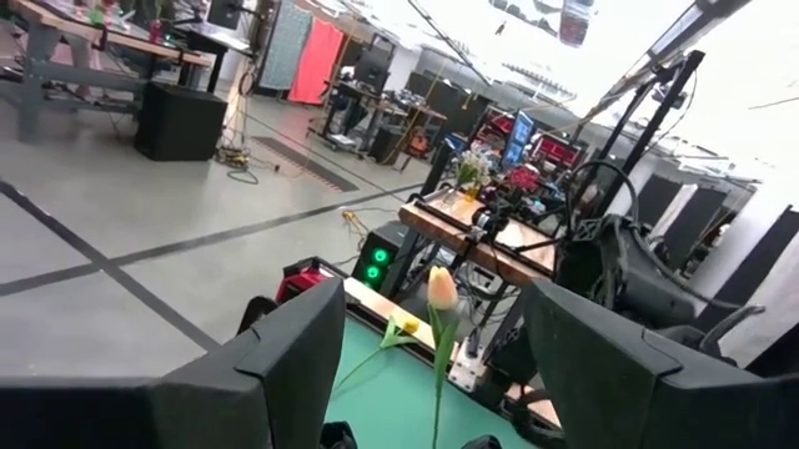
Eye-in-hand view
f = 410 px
[INFO] measured fingertip distance to the yellow tulip located at [442, 292]: 31.6cm
